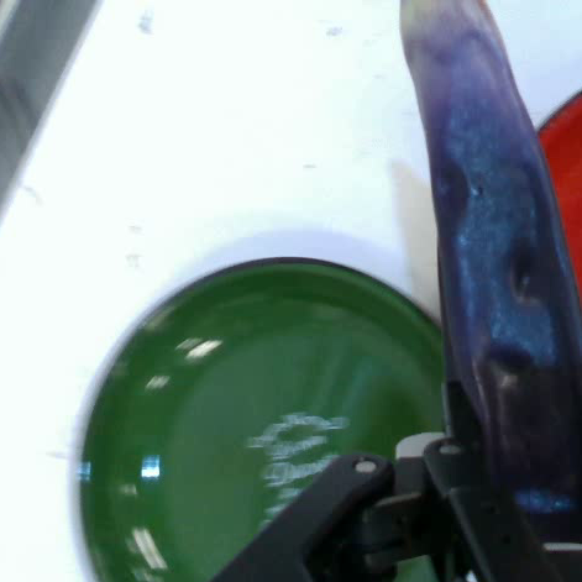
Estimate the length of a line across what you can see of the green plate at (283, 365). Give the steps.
True size ≈ 21.4 cm
Edges: (82, 512), (403, 298)
Apparent size = √((403 − 82)² + (512 − 298)²) = 386 px
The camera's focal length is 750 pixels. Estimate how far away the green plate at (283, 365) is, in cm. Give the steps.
Distance = focal length × true size / apparent size = 750 × 21.4 / 386 = 41.6 cm
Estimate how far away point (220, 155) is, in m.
0.451
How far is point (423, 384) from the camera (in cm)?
38.5
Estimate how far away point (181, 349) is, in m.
0.415
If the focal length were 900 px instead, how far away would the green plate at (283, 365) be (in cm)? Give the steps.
Distance = focal length × true size / apparent size = 900 × 21.4 / 386 = 49.9 cm
